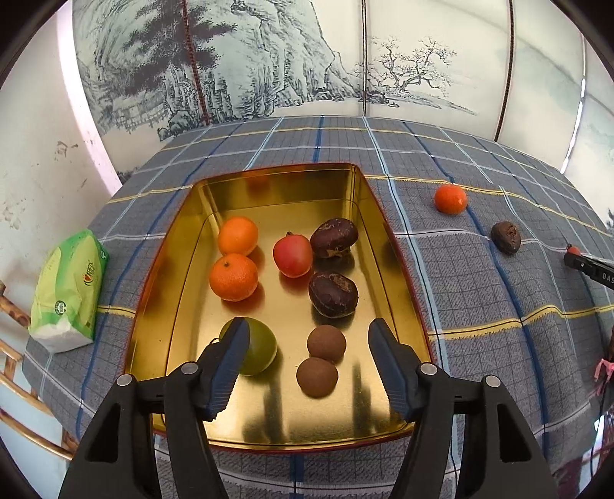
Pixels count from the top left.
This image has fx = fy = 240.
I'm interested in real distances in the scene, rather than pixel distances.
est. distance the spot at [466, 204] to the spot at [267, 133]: 40.5 centimetres
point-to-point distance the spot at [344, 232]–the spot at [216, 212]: 15.6 centimetres
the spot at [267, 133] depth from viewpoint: 44.6 centimetres
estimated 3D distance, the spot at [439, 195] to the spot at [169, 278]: 28.8 centimetres
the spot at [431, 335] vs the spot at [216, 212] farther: The spot at [216, 212]
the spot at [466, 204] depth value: 22.7 centimetres
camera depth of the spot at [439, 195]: 23.5 centimetres
